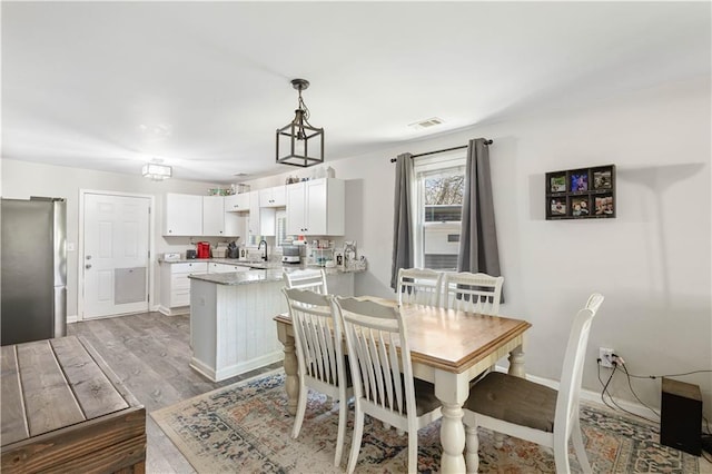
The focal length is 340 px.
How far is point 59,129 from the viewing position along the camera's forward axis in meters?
3.29

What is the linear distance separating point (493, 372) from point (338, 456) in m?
1.03

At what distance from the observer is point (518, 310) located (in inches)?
122

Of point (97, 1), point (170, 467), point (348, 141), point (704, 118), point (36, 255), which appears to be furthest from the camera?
point (348, 141)

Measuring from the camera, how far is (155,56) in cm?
201

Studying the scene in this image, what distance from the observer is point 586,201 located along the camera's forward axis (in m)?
2.69

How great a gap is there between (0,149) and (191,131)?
266cm

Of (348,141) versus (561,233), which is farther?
(348,141)

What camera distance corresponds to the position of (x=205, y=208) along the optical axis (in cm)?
614

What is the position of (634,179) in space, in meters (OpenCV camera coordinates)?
(2.07, -0.43, 2.51)

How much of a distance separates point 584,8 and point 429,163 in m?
2.20

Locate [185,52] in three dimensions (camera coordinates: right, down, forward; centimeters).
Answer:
(-100, -108, 198)

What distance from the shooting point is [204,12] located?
1628 millimetres

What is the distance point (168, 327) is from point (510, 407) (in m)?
4.58

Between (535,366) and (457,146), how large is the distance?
222 centimetres

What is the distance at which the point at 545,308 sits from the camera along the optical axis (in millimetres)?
2939

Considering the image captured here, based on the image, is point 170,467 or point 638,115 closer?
point 170,467

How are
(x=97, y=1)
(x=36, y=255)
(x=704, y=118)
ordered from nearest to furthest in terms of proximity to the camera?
1. (x=97, y=1)
2. (x=704, y=118)
3. (x=36, y=255)

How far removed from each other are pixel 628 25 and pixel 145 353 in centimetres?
484

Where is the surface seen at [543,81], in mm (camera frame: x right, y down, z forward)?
(1308, -1083, 2355)

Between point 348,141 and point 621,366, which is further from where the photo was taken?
point 348,141

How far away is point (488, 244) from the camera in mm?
3150

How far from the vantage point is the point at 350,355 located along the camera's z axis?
180 cm
